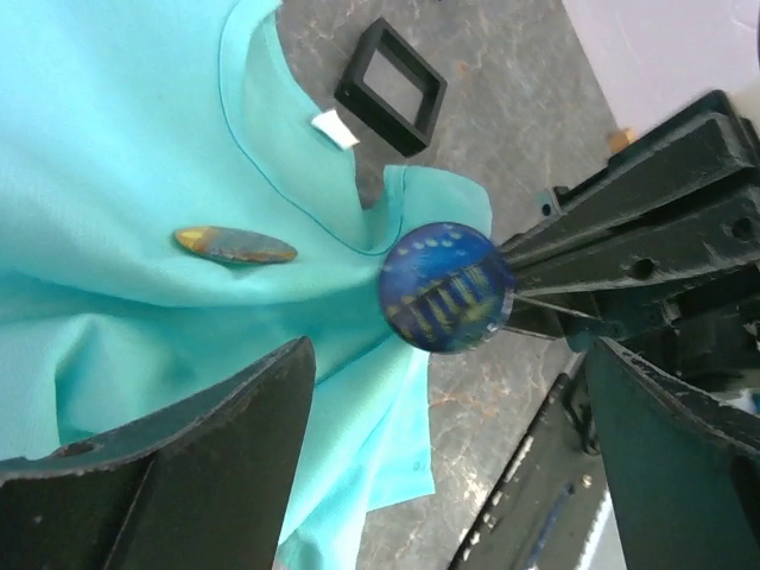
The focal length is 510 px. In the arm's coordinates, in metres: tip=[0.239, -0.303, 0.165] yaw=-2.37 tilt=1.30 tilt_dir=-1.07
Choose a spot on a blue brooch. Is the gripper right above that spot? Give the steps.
Blue brooch: at (444, 287)
Spot straight below the gripper: (242, 391)
Error right in the image ≈ 0.008 m
Error up in the image ≈ 0.024 m
Image right, in the arm's axes = (cos(yaw), sin(yaw)) = (cos(-2.37), sin(-2.37)) = (-0.717, -0.697)
Image up, in the arm's axes = (-sin(yaw), cos(yaw)) = (0.697, -0.717)
Move = error right × image right + error up × image up = 0.008 × (-0.717, -0.697) + 0.024 × (0.697, -0.717) = (0.011, -0.023) m
New position = tip + move = (0.239, -0.303) + (0.011, -0.023) = (0.250, -0.326) m
Distance to move = √(0.011² + (-0.023)²) = 0.025 m
Lined up (within 0.02 m)? 0.025 ≥ 0.02, so no
